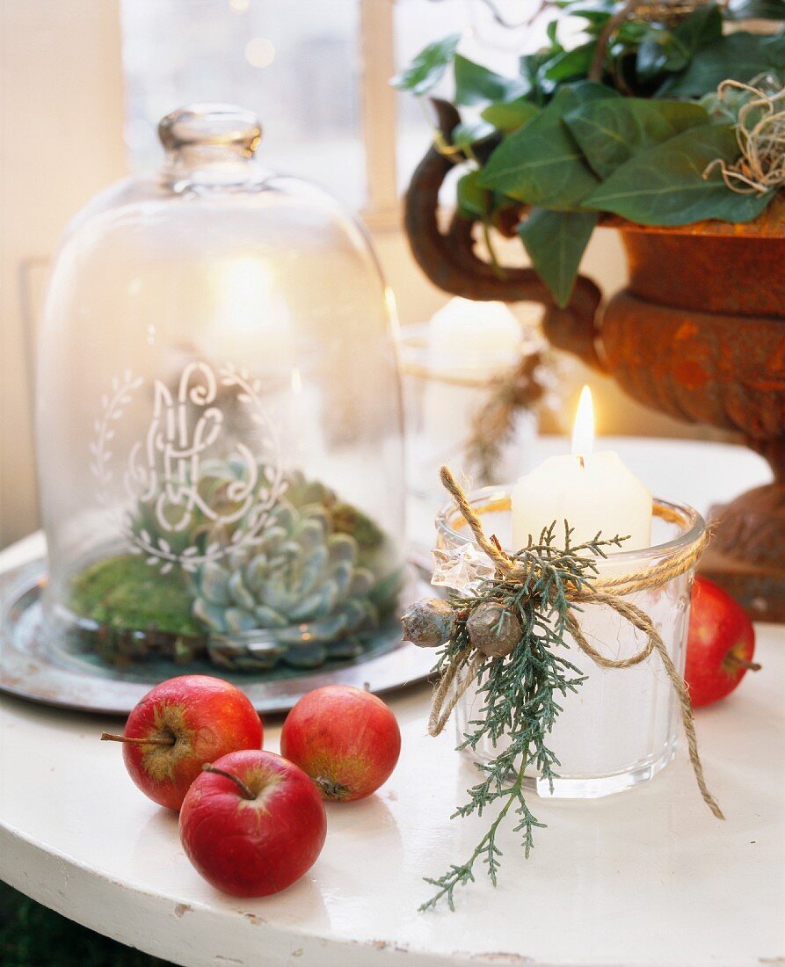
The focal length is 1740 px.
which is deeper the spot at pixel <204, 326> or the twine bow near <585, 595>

The spot at pixel <204, 326>

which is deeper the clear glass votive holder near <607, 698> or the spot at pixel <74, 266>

The spot at pixel <74, 266>

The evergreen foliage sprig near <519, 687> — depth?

Approx. 25.1 inches

